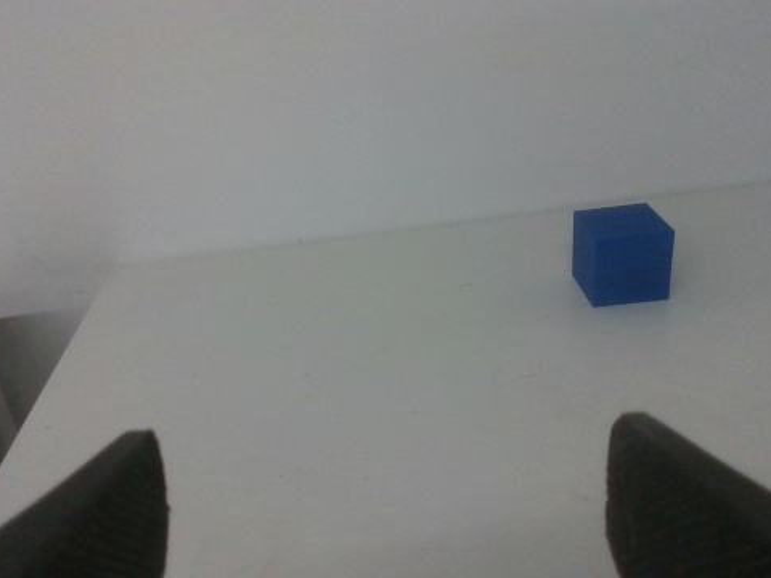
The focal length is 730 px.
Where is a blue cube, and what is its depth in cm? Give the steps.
Pixel: (624, 235)
Opposite edges: (574, 255), (672, 255)
Span in the image = 672 - 574 = 98 px
True span ≈ 6.4 cm
Depth = focal length · true span / span in the image = 730 · 6.4 / 98 = 47.7 cm
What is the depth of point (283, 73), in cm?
59.4
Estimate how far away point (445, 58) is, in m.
0.594
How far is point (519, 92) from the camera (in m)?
0.609
